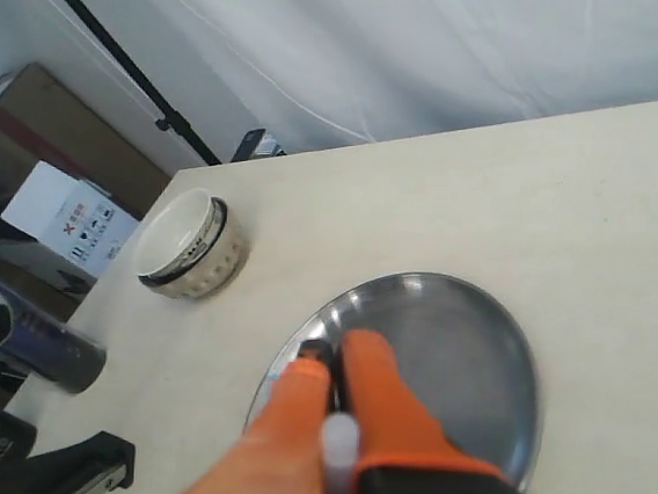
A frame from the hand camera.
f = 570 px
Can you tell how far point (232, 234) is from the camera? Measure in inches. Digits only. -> 26.7
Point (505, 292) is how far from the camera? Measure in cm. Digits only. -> 47.6
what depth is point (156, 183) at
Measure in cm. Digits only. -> 188.3
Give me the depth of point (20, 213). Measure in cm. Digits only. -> 141.7
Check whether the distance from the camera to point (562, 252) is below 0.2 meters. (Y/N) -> N
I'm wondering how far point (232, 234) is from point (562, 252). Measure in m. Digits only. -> 0.370
